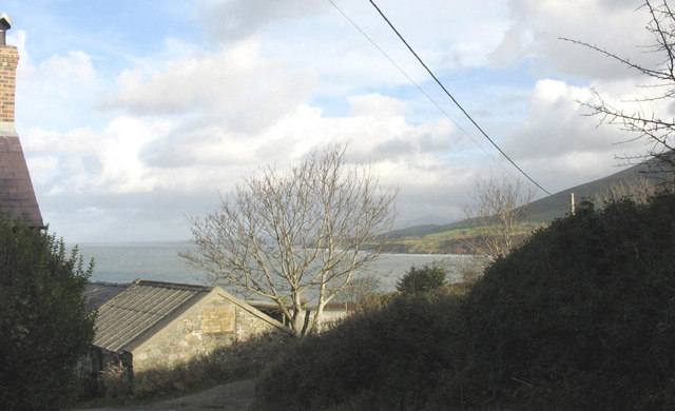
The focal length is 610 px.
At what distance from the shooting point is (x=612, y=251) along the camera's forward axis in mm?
6844

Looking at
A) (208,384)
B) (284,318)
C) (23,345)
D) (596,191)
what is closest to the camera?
(23,345)

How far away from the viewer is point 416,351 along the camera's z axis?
392 inches

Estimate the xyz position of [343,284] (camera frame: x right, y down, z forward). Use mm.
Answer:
(228, 3088, 23922)

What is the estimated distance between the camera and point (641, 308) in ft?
20.5

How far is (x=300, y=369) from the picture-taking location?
11.8m

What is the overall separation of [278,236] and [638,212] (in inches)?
673

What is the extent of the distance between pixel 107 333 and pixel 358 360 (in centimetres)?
1384

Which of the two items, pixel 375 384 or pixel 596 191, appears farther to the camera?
pixel 596 191

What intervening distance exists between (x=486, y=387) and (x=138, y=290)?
2001 centimetres

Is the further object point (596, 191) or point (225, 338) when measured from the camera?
point (596, 191)

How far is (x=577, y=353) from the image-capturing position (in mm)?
6887

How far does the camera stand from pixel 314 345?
12.3 meters

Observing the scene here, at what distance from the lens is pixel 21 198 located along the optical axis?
13805 mm

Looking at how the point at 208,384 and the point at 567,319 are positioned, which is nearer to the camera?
the point at 567,319

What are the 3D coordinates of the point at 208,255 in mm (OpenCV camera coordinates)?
(-4882, 1893, 23000)

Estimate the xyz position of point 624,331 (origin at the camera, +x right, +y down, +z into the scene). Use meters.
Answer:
(2.98, 1.31, 6.30)

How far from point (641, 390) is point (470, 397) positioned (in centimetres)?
238

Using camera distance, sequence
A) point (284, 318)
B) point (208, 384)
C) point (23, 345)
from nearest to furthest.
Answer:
1. point (23, 345)
2. point (208, 384)
3. point (284, 318)

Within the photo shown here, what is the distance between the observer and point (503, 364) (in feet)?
24.9

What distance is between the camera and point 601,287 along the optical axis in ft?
22.2

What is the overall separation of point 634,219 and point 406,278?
920 inches

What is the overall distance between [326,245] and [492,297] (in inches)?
619
